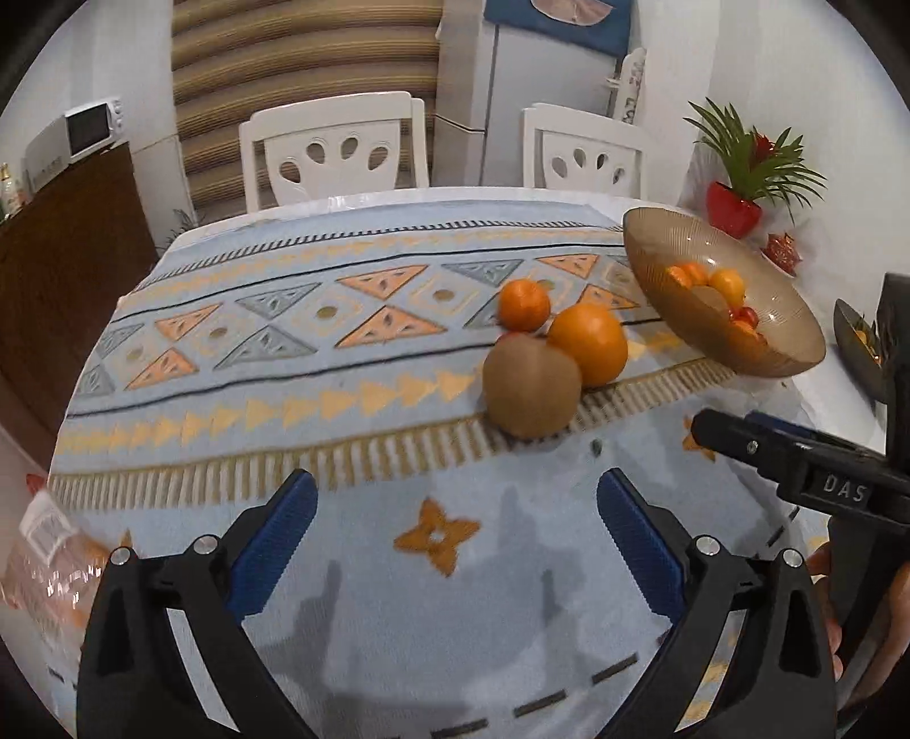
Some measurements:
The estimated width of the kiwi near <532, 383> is 6.0 cm.
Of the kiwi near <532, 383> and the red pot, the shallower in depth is the kiwi.
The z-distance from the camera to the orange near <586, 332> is 21.0 cm.
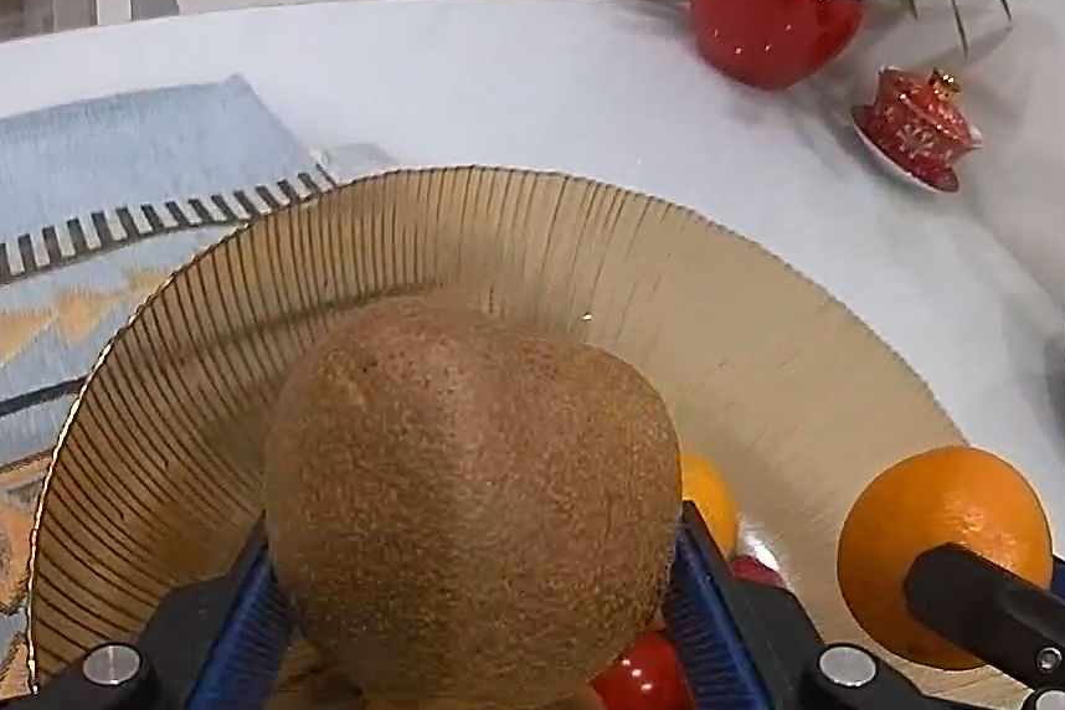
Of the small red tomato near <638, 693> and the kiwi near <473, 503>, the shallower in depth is the kiwi.
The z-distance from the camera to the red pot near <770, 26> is 54.8 cm.
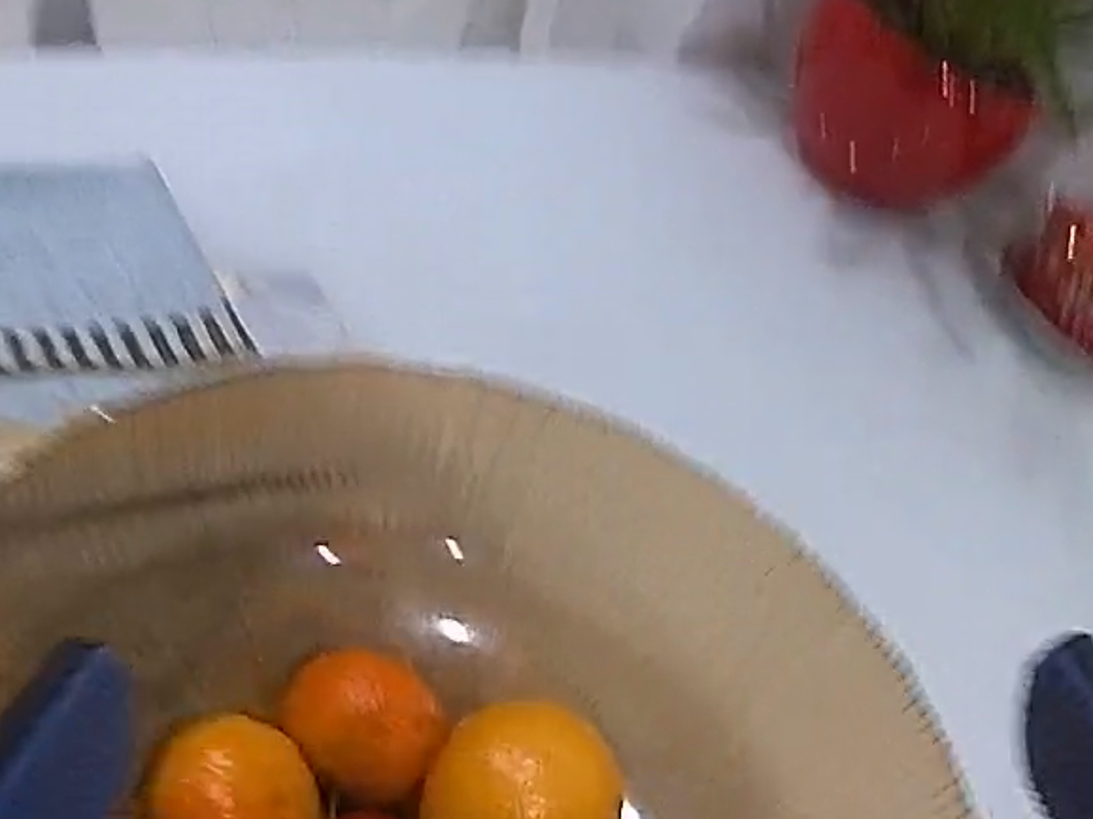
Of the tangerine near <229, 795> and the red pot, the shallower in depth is the tangerine.
